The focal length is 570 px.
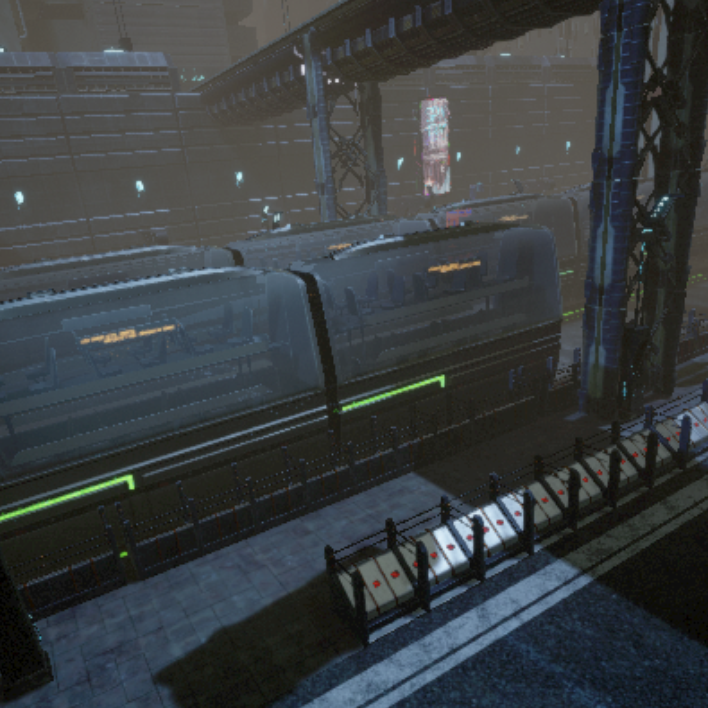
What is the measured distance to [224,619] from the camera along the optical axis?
9.29 m

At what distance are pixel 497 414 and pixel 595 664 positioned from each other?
757 centimetres

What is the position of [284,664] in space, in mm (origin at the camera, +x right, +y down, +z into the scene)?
(-1064, 4707, 8264)

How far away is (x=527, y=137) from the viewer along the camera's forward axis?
4839 cm

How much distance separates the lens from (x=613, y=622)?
8540mm

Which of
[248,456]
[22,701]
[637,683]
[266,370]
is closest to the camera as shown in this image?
[637,683]

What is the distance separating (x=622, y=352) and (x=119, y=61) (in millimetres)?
30351

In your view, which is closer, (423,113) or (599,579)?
(599,579)

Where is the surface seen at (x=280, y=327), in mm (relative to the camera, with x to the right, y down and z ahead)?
(-1889, -618, 14677)

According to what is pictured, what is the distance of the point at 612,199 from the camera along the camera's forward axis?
13933 millimetres

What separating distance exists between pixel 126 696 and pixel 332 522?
506 cm

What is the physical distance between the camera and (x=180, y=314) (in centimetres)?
3456

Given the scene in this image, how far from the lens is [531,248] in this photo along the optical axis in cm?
1796

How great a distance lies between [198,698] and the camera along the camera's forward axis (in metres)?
7.79

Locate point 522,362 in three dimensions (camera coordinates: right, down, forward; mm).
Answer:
(4980, 344, 17165)

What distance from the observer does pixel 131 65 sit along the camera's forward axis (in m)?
32.4

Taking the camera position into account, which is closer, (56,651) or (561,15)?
(56,651)

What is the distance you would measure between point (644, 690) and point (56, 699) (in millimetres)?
8301

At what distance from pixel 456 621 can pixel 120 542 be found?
287 inches

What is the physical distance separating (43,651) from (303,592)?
13.8 feet

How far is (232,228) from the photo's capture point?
3645 cm

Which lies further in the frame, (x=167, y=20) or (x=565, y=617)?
(x=167, y=20)

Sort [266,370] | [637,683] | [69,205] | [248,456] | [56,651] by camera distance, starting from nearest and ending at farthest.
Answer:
[637,683] → [56,651] → [248,456] → [266,370] → [69,205]
